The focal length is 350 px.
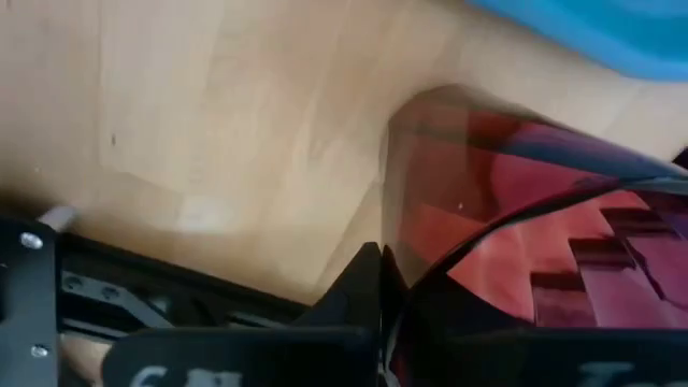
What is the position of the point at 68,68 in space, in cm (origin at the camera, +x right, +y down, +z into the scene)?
(-13.5, -6.2, 16.7)

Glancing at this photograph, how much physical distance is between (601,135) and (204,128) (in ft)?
0.636

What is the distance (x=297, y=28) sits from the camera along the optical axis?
0.485 ft

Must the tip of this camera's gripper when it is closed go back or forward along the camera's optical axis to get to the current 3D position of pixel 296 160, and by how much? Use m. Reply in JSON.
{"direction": "forward", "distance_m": 0.077}

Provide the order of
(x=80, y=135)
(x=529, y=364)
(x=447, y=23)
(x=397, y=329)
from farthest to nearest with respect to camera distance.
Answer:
1. (x=80, y=135)
2. (x=447, y=23)
3. (x=397, y=329)
4. (x=529, y=364)

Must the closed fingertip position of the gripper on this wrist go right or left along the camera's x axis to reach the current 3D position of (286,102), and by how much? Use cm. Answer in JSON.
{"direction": "left", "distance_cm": 3.9}

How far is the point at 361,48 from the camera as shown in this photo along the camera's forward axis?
15.0 cm

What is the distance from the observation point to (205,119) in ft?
0.580

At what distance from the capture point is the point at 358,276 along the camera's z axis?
0.079 m

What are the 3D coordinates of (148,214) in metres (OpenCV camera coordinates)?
(-0.124, 0.011, 0.216)

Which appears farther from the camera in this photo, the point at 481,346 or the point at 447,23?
the point at 447,23

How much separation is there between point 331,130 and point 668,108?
5.95 inches

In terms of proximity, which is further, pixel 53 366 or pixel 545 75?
pixel 53 366

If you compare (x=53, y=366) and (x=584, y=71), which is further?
(x=53, y=366)

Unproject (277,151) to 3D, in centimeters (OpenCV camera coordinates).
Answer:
(-3.7, -2.4, 18.4)

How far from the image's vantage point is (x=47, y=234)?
19.1 centimetres

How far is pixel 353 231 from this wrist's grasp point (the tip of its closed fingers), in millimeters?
102

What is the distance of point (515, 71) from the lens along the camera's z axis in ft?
0.491

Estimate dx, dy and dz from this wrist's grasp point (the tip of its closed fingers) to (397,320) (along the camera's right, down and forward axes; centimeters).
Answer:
(0.2, 1.1, -2.6)

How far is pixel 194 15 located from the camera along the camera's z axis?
14.8 cm

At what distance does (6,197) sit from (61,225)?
0.171 feet

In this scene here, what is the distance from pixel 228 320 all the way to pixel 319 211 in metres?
0.098

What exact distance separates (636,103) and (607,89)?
16mm

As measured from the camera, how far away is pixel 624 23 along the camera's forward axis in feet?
0.401

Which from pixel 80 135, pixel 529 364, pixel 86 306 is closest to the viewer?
pixel 529 364

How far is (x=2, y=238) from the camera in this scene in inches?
7.42

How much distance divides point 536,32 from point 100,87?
20.3 centimetres
